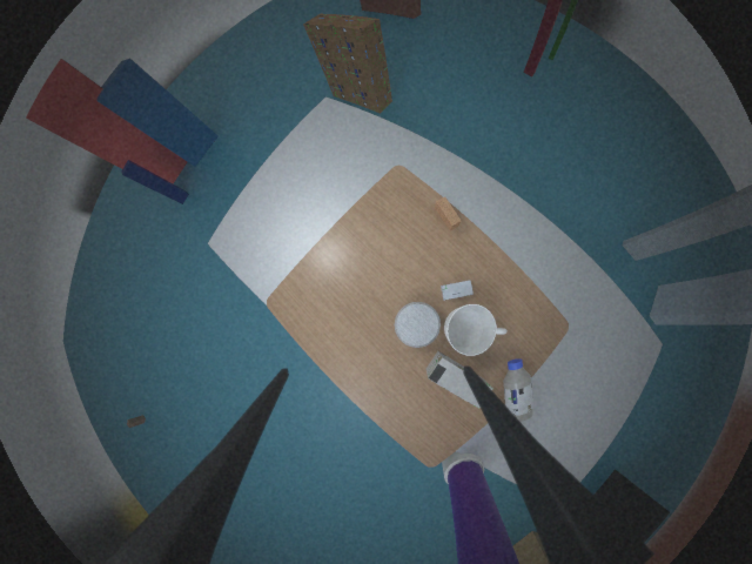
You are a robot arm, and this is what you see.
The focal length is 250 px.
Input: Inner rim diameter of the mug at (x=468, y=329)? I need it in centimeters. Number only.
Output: 8.5
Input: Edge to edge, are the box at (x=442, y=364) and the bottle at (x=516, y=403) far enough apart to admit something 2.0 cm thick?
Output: Yes.
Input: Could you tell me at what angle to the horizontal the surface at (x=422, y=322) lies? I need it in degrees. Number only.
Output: 0
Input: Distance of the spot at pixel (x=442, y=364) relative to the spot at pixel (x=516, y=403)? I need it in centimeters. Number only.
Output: 17.9
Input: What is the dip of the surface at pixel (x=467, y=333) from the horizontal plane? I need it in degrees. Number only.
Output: 0
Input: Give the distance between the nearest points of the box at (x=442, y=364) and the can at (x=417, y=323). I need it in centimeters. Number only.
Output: 2.5
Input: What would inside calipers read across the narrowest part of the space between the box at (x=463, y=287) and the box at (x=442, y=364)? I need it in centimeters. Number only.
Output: 10.0
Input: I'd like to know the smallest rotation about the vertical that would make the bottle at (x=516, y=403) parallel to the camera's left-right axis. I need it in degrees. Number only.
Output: 79
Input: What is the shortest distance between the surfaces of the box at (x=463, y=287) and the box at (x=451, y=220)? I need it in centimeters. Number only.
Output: 10.7
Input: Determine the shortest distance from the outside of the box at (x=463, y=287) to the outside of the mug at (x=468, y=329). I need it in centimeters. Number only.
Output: 1.9
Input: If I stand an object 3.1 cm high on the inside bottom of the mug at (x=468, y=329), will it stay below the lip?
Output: Yes.
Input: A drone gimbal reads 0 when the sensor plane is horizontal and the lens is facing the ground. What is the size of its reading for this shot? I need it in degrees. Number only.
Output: 10
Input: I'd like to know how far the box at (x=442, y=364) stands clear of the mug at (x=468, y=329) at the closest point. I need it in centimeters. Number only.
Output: 2.2
